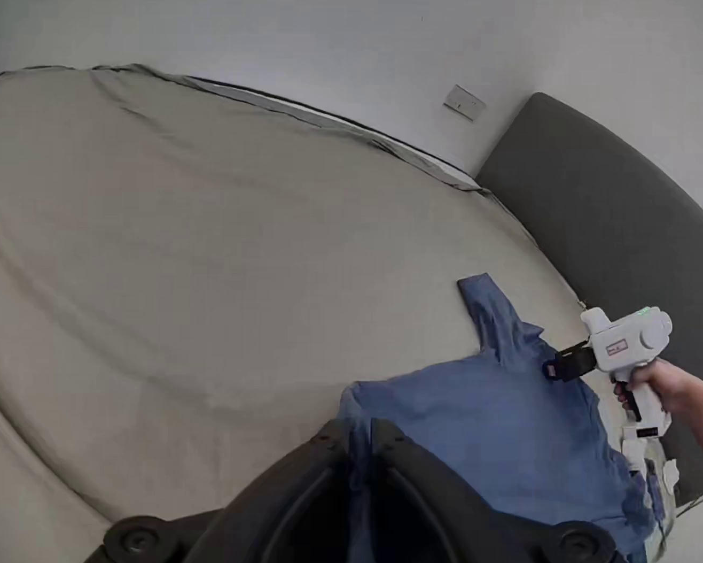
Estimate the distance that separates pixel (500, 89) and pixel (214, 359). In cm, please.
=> 131.1 centimeters
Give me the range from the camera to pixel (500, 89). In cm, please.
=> 96.0 centimeters
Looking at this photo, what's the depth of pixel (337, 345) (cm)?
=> 30.7 centimeters
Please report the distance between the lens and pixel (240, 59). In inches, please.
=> 29.3 inches
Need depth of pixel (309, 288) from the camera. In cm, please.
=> 34.4 centimeters
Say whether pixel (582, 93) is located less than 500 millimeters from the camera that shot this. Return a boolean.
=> False
